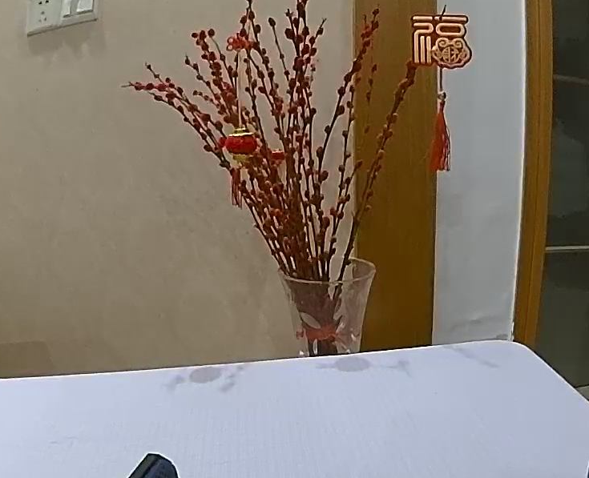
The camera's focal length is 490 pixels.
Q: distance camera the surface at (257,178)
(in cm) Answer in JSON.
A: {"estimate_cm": 62.4}
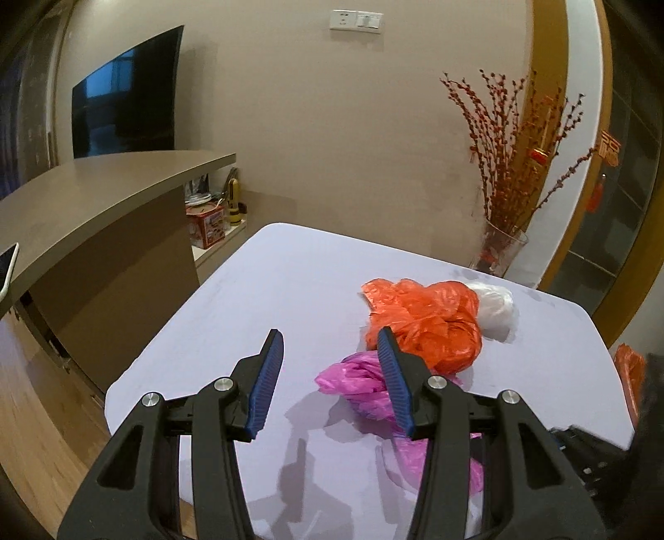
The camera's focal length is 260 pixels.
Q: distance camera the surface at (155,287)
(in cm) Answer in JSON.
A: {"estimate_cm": 46.1}
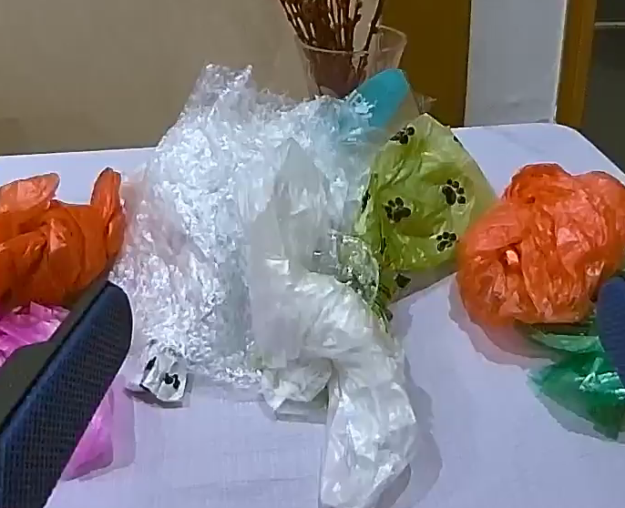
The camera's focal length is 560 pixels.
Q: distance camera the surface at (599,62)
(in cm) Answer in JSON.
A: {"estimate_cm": 127.0}
